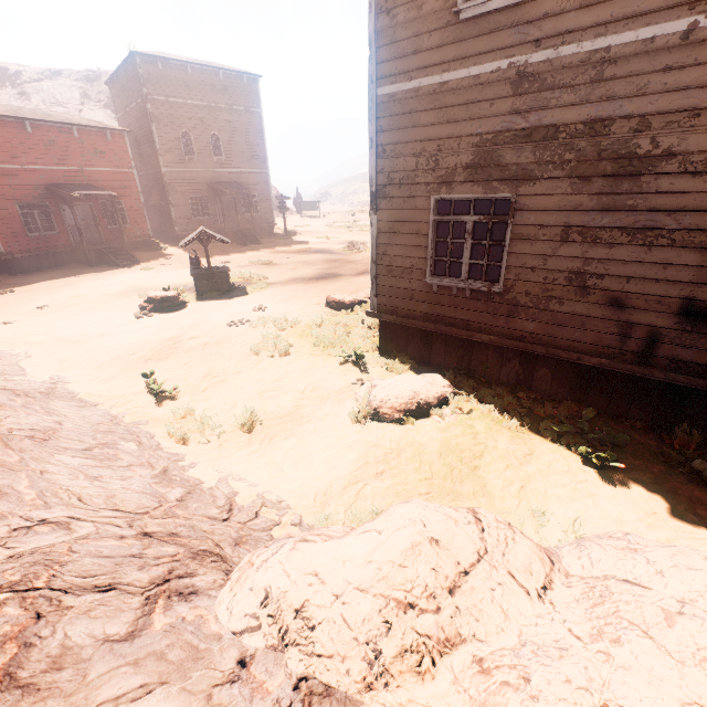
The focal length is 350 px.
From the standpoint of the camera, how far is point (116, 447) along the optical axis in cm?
432

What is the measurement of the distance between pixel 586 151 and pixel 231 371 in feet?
23.5

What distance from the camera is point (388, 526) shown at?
87.9 inches

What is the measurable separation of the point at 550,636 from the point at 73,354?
10.7m

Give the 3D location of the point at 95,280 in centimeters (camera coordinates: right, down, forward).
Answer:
(-1186, -338, 1625)

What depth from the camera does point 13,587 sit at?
59.1 inches

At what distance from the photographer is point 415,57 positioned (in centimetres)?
561

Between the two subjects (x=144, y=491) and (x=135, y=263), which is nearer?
(x=144, y=491)

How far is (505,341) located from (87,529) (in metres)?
6.04

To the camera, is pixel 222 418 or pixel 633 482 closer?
pixel 633 482

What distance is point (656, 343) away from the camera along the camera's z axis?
16.4 ft

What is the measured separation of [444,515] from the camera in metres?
2.43

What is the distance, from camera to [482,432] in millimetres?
5492

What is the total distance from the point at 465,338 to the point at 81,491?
6.12 metres

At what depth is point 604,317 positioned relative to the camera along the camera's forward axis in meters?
5.27

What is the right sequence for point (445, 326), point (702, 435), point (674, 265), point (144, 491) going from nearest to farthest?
point (144, 491), point (674, 265), point (702, 435), point (445, 326)

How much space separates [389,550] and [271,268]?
1677 cm

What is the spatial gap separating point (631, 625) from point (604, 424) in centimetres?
462

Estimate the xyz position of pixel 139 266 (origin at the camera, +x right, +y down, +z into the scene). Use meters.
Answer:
(-11.44, -4.64, 18.92)

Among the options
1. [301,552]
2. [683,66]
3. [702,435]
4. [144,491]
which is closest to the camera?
[301,552]

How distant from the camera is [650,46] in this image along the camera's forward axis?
160 inches

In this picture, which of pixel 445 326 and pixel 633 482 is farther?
pixel 445 326

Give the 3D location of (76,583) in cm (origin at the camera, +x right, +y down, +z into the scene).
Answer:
(-130, 108, 166)
